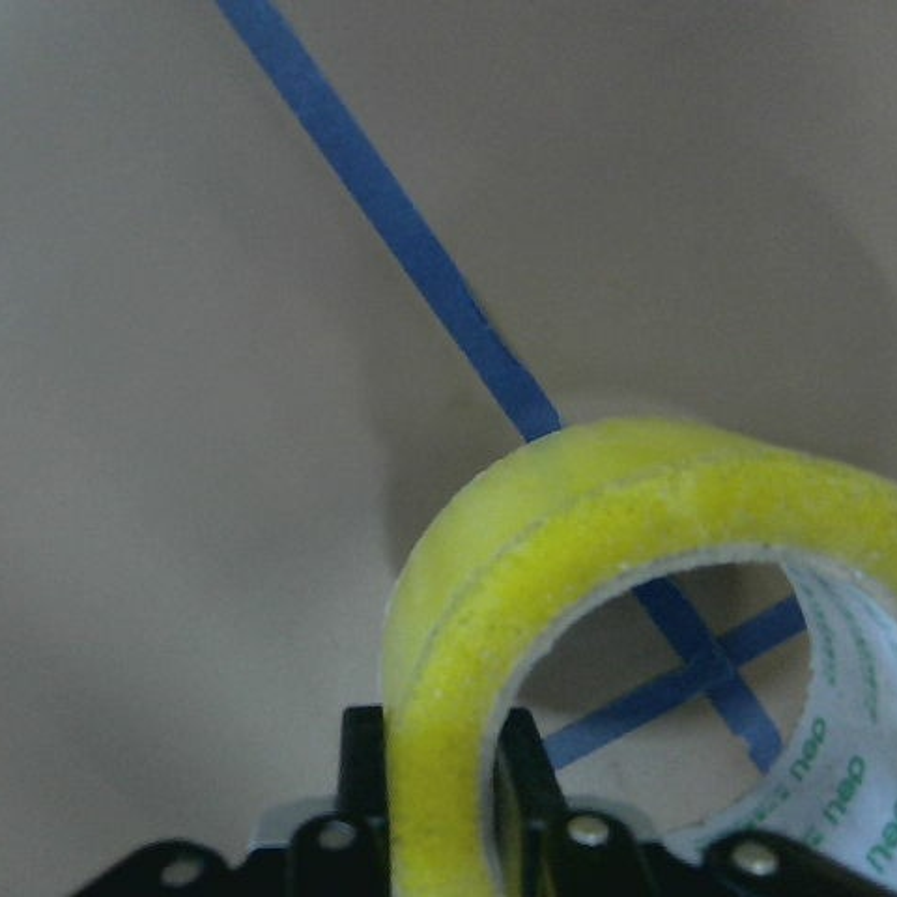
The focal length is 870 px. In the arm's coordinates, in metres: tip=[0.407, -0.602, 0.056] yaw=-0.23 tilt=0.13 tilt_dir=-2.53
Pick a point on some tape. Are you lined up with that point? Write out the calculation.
Tape: at (612, 505)
Going straight down, the gripper lands at: (435, 761)
Offset right in the image ≈ 0.026 m
Offset up in the image ≈ 0.055 m
Image right, in the arm's axes = (cos(yaw), sin(yaw)) = (cos(-0.23), sin(-0.23)) = (0.974, -0.228)
Image up, in the arm's axes = (-sin(yaw), cos(yaw)) = (0.228, 0.974)
Move = offset right × image right + offset up × image up = 0.026 × (0.974, -0.228) + 0.055 × (0.228, 0.974) = (0.038, 0.048) m
Target = tip + move = (0.407, -0.602) + (0.038, 0.048) = (0.445, -0.554) m
Distance to move = √(0.038² + 0.048²) = 0.061 m
Lined up (within 0.02 m)? 0.061 ≥ 0.02, so no
